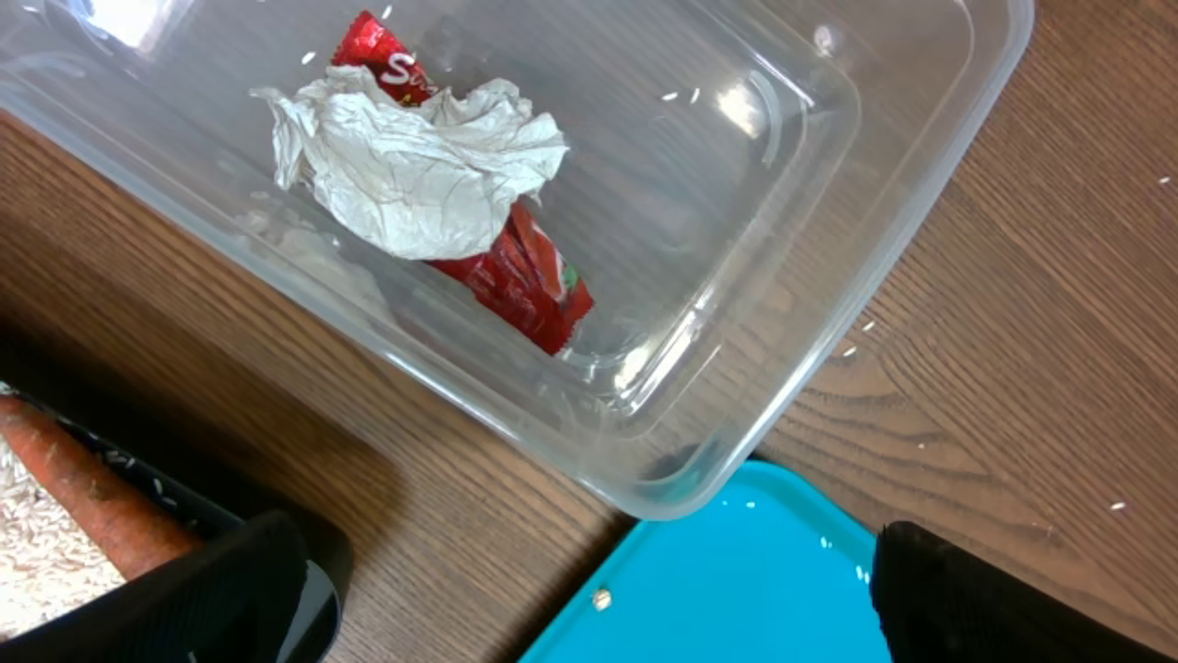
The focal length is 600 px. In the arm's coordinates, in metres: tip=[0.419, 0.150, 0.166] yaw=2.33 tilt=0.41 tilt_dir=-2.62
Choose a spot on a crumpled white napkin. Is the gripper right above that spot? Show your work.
Crumpled white napkin: pixel (424, 166)
Where the gripper would land: (549, 388)
Gap right in the picture ≈ -0.044 m
Gap up in the picture ≈ 0.083 m
Picture right, in the arm's axes = (cos(yaw), sin(yaw)) = (cos(2.33), sin(2.33)) = (-0.688, 0.725)
Picture up, in the arm's axes = (-sin(yaw), cos(yaw)) = (-0.725, -0.688)
Move = gap right * picture right + gap up * picture up = -0.044 * (-0.688, 0.725) + 0.083 * (-0.725, -0.688) = (-0.030, -0.089) m
Target = tip + move = (0.419, 0.150) + (-0.030, -0.089) = (0.389, 0.061) m
Length of the move = sqrt((-0.030)^2 + (-0.089)^2) = 0.094 m
Lined up (within 0.02 m)? 0.094 >= 0.02, so no
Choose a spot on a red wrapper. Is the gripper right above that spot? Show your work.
Red wrapper: pixel (531, 279)
Where the gripper would land: (549, 388)
Gap right in the picture ≈ -0.008 m
Gap up in the picture ≈ 0.046 m
Picture right, in the arm's axes = (cos(yaw), sin(yaw)) = (cos(2.33), sin(2.33)) = (-0.688, 0.725)
Picture up, in the arm's axes = (-sin(yaw), cos(yaw)) = (-0.725, -0.688)
Move = gap right * picture right + gap up * picture up = -0.008 * (-0.688, 0.725) + 0.046 * (-0.725, -0.688) = (-0.028, -0.037) m
Target = tip + move = (0.419, 0.150) + (-0.028, -0.037) = (0.391, 0.113) m
Length of the move = sqrt((-0.028)^2 + (-0.037)^2) = 0.046 m
Lined up (within 0.02 m)? 0.046 >= 0.02, so no
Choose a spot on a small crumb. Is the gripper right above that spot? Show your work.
Small crumb: pixel (602, 595)
Where the gripper would land: (549, 388)
Gap right in the picture ≈ 0.025 m
Gap up in the picture ≈ -0.094 m
Picture right, in the arm's axes = (cos(yaw), sin(yaw)) = (cos(2.33), sin(2.33)) = (-0.688, 0.725)
Picture up, in the arm's axes = (-sin(yaw), cos(yaw)) = (-0.725, -0.688)
Move = gap right * picture right + gap up * picture up = 0.025 * (-0.688, 0.725) + (-0.094) * (-0.725, -0.688) = (0.051, 0.083) m
Target = tip + move = (0.419, 0.150) + (0.051, 0.083) = (0.470, 0.233) m
Length of the move = sqrt(0.051^2 + 0.083^2) = 0.097 m
Lined up (within 0.02 m)? 0.097 >= 0.02, so no
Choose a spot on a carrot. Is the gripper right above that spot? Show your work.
Carrot: pixel (76, 507)
Where the gripper would land: (549, 388)
Gap right in the picture ≈ -0.181 m
Gap up in the picture ≈ -0.043 m
Picture right, in the arm's axes = (cos(yaw), sin(yaw)) = (cos(2.33), sin(2.33)) = (-0.688, 0.725)
Picture up, in the arm's axes = (-sin(yaw), cos(yaw)) = (-0.725, -0.688)
Move = gap right * picture right + gap up * picture up = -0.181 * (-0.688, 0.725) + (-0.043) * (-0.725, -0.688) = (0.156, -0.102) m
Target = tip + move = (0.419, 0.150) + (0.156, -0.102) = (0.575, 0.048) m
Length of the move = sqrt(0.156^2 + (-0.102)^2) = 0.186 m
Lined up (within 0.02 m)? 0.186 >= 0.02, so no
